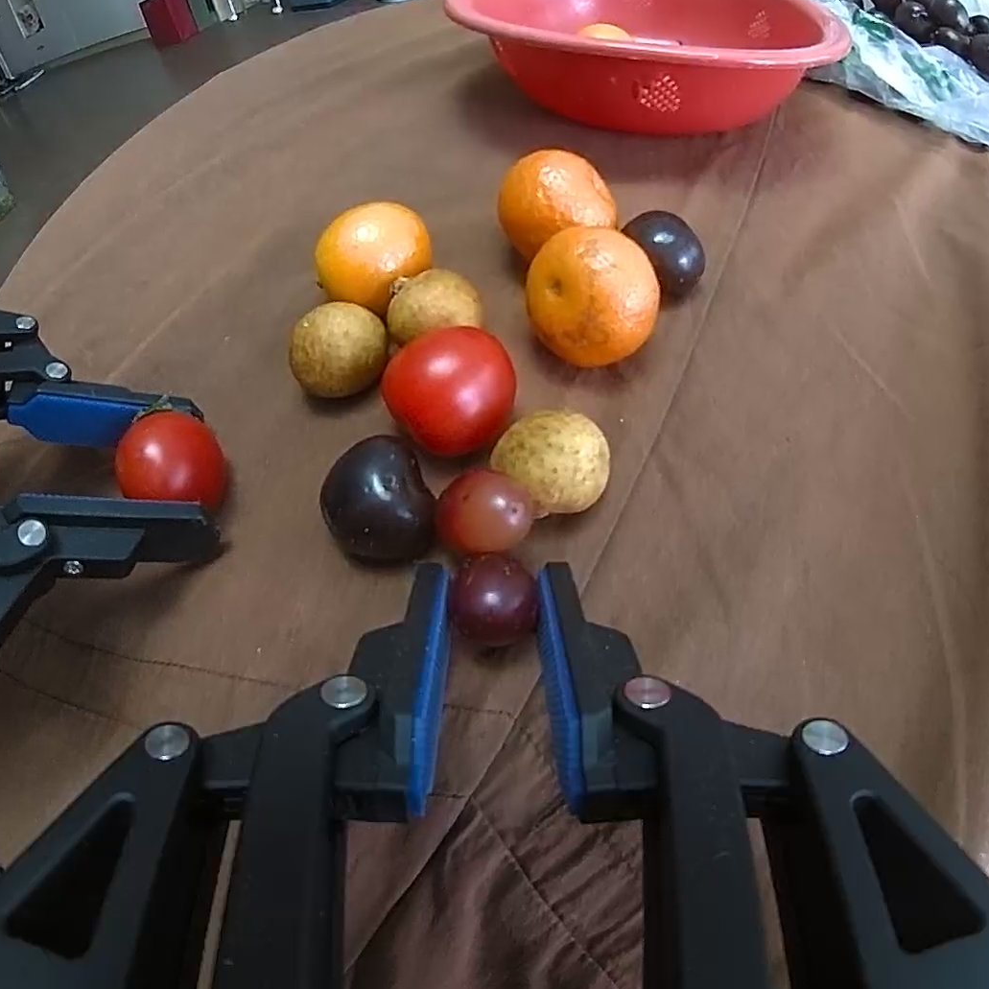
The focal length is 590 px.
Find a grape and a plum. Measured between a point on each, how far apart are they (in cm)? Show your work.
Grape: at (494, 600), depth ≈ 10.9 cm
Plum: at (379, 499), depth ≈ 12.6 cm
Offset across the image ≈ 3.0 cm
Depth offset = 12.6 − 10.9 = 1.7 cm
Distance = √(offset across the image² + depth offset²) = √(3.0² + 1.7²) = 3.4 cm
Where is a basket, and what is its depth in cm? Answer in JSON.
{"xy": [643, 56], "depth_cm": 17.1}
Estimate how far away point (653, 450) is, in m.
0.148
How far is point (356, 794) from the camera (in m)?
0.065
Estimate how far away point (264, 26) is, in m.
1.960
